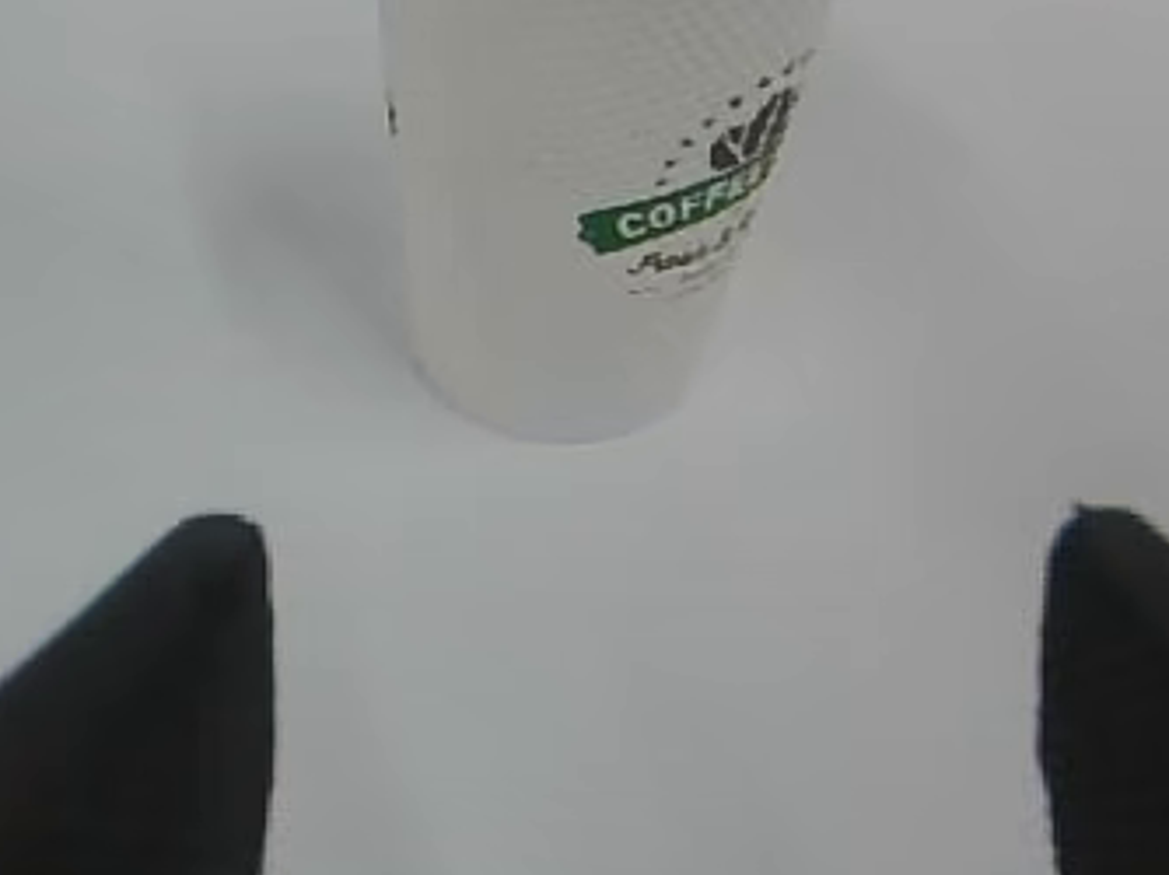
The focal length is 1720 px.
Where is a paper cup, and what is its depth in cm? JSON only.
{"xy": [621, 75], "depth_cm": 25.6}
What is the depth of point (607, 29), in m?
0.249
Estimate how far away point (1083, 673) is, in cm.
11.0
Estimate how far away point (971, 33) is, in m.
0.452
